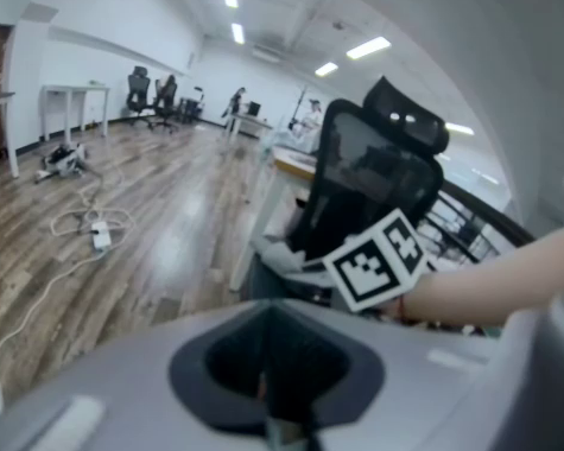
Question: Estimate the camera's range to the chair @ <369, 176>. Report lengths in m. Roughly is fine. Leave out the unit.
Answer: 0.53

Question: Can you tell how far pixel <272, 227> is from the camera (m)? Roughly is fine. Leave out the unit.
Answer: 1.66

Question: Can you tell if pixel <210, 246> is more than 0.5 m away from the camera?
Answer: yes

Question: What's the depth of the cloth @ <285, 254> in this frame (m)? Roughly is fine. Leave out the unit.
Answer: 0.31

Question: What's the depth of pixel <371, 122> in this frame (m)? Roughly is fine. Leave out the unit.
Answer: 0.48

Question: is pixel <393, 313> behind pixel <113, 140> depth-wise
Answer: no

Question: Which is closer to where the photo was taken from, pixel <291, 134> or pixel <109, 159>?
Answer: pixel <291, 134>

